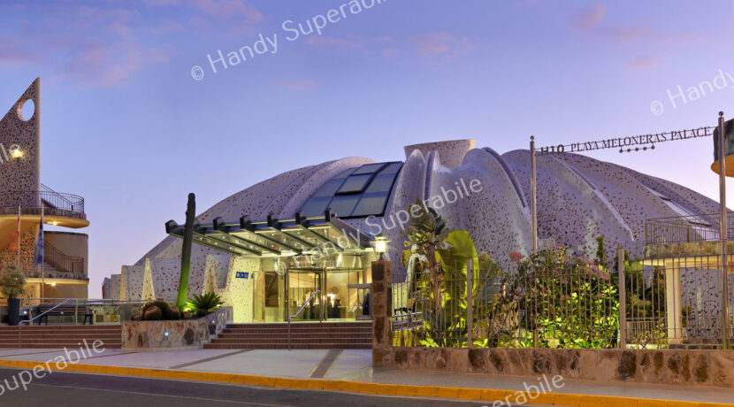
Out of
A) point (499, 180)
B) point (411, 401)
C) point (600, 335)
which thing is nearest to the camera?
point (411, 401)

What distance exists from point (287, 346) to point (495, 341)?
9.02 meters

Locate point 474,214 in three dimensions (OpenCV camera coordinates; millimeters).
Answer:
(5751, 592, 39594)

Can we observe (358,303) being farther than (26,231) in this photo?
No

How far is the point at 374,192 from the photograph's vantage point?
3938 centimetres

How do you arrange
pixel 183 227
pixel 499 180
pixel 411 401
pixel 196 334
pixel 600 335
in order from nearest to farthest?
pixel 411 401 < pixel 600 335 < pixel 196 334 < pixel 183 227 < pixel 499 180

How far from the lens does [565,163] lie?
137 ft

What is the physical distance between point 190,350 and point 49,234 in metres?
29.8

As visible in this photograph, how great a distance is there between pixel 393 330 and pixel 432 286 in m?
1.33

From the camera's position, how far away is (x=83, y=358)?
18500mm

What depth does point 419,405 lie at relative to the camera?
10.4 m

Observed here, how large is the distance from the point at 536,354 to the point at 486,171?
2921 centimetres

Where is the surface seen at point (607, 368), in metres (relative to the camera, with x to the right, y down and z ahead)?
(4.08, 2.80, 12.56)

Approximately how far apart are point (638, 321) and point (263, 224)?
15.7 meters

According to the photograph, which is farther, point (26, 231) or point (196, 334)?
point (26, 231)

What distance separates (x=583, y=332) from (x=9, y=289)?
24.5 metres

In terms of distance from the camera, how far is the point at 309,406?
10.3 meters

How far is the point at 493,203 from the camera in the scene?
1524 inches

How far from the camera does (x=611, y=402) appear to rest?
10.5 m

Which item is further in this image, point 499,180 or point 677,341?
point 499,180

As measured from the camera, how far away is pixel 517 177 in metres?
42.3

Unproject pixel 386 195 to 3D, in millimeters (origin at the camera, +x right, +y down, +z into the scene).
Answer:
(1040, -439, 38656)

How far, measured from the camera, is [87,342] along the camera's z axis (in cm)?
2386
